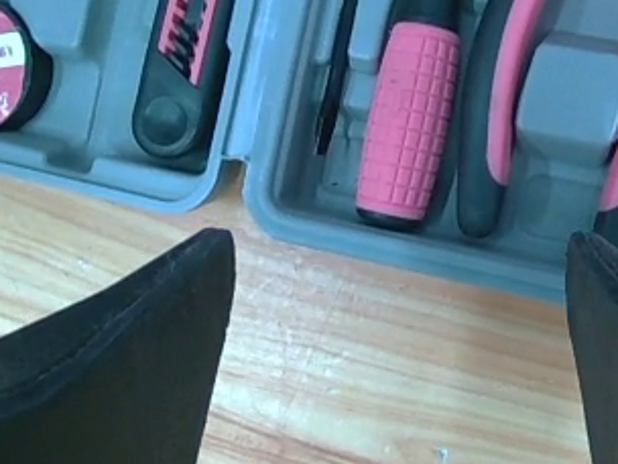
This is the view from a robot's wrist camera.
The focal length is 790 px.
closer to viewer point (364, 208) vs point (64, 251) = point (364, 208)
closer to viewer point (218, 338) vs point (277, 346) = point (218, 338)
point (297, 318) depth value (centimetres) = 25
distance point (64, 251) to point (297, 318) (centimetres) = 8
dist point (277, 346) to point (218, 338) (centimetres) = 11
point (285, 283) → point (364, 208) length (centimetres) = 5
point (267, 406) depth estimate (centimetres) = 25
